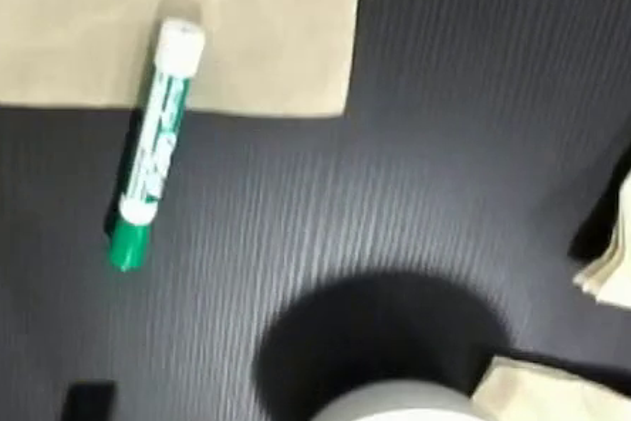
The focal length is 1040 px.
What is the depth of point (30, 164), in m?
0.479
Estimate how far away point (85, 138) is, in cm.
47.2
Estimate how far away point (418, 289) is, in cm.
51.2
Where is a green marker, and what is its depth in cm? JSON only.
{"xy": [182, 34], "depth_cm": 42.9}
